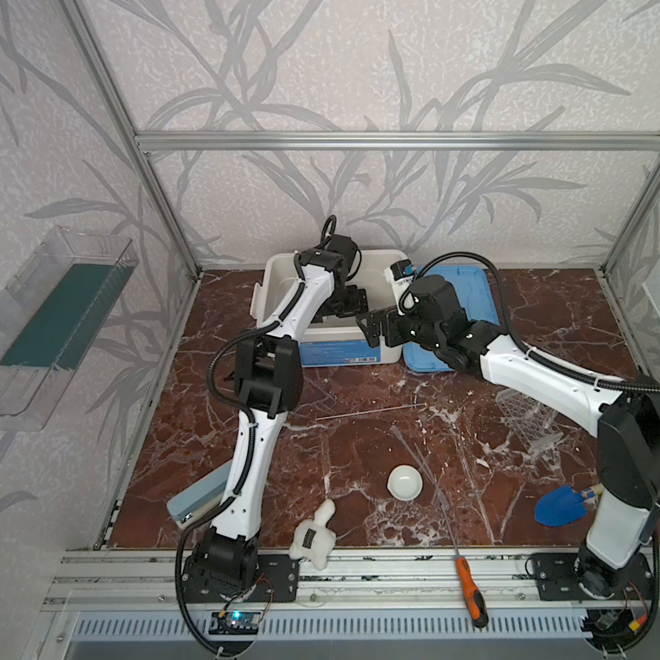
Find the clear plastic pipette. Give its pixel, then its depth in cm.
(394, 429), 93.1 cm
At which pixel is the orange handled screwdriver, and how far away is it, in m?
(477, 608), 0.702 m
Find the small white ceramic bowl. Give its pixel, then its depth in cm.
(404, 483), 84.7 cm
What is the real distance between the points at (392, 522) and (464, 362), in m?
0.38
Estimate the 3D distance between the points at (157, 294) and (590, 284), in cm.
115.7
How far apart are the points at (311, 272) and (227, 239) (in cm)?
53.5
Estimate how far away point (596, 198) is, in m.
1.12
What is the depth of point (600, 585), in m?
0.66
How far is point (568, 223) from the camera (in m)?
1.18
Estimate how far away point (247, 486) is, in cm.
66.0
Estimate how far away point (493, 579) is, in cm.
76.6
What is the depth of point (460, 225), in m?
1.19
